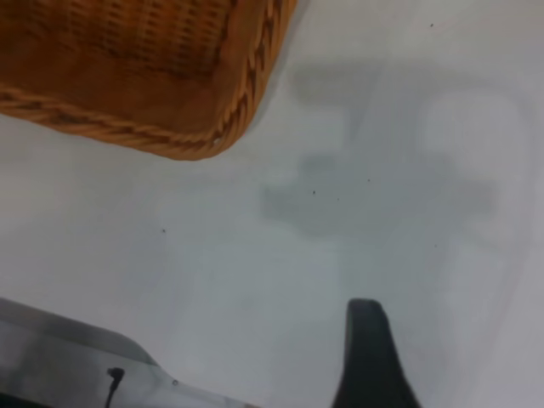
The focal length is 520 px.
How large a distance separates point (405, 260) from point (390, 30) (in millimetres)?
157

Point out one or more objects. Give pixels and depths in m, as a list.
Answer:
- basket (170, 135): 0.260 m

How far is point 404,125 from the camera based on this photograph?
1.148 feet

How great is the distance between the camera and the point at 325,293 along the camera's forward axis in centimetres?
37.4

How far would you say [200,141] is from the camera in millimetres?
257

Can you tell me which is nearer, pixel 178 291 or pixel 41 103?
pixel 41 103

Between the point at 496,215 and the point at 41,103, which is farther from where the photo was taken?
the point at 496,215

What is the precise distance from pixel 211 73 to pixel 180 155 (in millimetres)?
90

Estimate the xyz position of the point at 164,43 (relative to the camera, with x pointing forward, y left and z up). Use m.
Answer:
(0.326, 0.064, 0.103)

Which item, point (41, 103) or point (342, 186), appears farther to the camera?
point (342, 186)

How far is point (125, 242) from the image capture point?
0.368m

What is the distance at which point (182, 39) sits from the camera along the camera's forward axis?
325 mm

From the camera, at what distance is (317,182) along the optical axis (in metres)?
0.358

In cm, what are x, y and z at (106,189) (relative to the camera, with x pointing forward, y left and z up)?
(36.0, 11.1, 1.3)

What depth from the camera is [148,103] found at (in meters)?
0.292

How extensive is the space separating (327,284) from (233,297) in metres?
0.069

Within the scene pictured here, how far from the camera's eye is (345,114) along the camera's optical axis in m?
0.349

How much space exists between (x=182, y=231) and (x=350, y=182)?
123 mm
